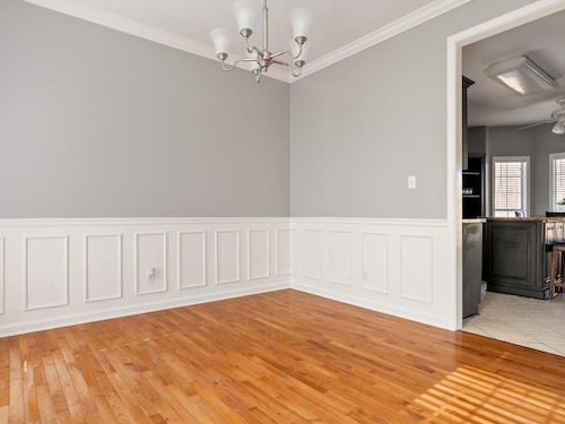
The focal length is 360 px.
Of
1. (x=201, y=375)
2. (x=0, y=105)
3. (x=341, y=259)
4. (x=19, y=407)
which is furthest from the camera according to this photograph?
(x=341, y=259)

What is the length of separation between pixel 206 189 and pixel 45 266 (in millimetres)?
1739

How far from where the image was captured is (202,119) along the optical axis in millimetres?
4045

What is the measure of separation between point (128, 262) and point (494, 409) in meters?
3.11

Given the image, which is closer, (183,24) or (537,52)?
(183,24)

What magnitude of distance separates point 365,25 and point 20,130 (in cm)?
332

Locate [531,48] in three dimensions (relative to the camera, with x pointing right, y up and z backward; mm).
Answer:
(2729, 1801, -4103)

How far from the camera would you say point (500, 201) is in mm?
8079

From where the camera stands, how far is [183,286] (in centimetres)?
387

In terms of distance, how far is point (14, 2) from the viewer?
9.52 ft

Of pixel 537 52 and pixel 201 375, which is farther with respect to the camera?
pixel 537 52

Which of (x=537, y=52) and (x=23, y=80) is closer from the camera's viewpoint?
(x=23, y=80)

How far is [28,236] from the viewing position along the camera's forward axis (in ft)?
9.69

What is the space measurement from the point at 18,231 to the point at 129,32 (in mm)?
2151

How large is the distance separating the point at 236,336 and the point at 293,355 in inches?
23.2

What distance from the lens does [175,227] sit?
3.82m

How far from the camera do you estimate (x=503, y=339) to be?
299cm

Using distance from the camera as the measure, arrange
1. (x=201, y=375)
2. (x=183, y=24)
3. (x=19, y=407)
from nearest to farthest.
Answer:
1. (x=19, y=407)
2. (x=201, y=375)
3. (x=183, y=24)

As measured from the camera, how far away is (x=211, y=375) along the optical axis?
2.21 metres

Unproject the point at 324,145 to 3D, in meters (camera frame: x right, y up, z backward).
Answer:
(0.51, 0.82, -4.44)

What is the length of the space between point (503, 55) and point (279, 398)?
446 cm

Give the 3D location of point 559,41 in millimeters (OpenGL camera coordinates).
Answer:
(2910, 1796, -3944)

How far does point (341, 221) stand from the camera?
13.8 ft
